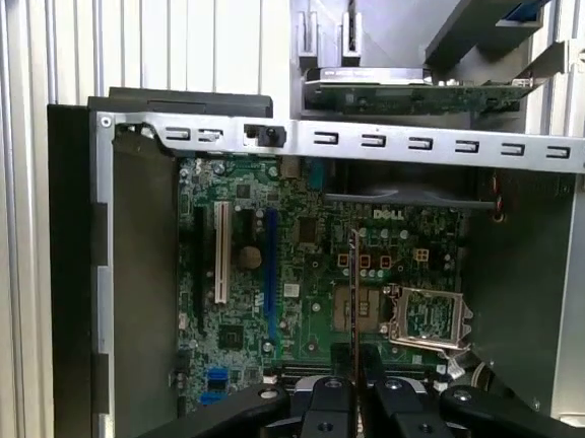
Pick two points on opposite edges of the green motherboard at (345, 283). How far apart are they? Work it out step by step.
Physical span: about 24.7 cm
Opposite edges: (179, 283), (459, 283)
Span in pixels = 459 - 179 = 280 px
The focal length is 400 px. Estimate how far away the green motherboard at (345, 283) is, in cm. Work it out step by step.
Distance from the camera = focal length * physical span / span in pixels = 400 * 24.7 / 280 = 35.3 cm
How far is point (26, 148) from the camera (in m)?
0.350
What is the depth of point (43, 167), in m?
0.352
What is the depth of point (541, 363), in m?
0.230
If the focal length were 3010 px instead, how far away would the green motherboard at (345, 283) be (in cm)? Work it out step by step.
Distance from the camera = focal length * physical span / span in pixels = 3010 * 24.7 / 280 = 265.5 cm
